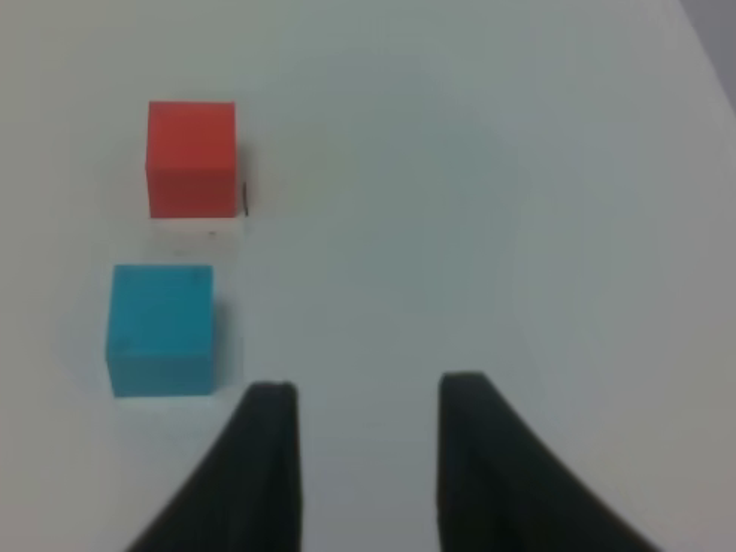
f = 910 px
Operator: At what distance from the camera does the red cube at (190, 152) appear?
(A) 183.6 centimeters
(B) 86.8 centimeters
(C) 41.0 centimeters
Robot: (C) 41.0 centimeters
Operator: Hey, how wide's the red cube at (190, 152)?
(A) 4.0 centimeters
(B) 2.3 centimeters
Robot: (A) 4.0 centimeters
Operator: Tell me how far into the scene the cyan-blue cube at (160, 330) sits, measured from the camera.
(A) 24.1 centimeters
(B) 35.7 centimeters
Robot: (B) 35.7 centimeters
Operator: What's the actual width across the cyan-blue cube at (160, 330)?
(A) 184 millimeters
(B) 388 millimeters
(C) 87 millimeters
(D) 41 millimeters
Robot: (D) 41 millimeters
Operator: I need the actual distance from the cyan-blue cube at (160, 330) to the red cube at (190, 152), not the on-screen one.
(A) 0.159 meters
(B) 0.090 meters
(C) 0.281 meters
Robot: (B) 0.090 meters
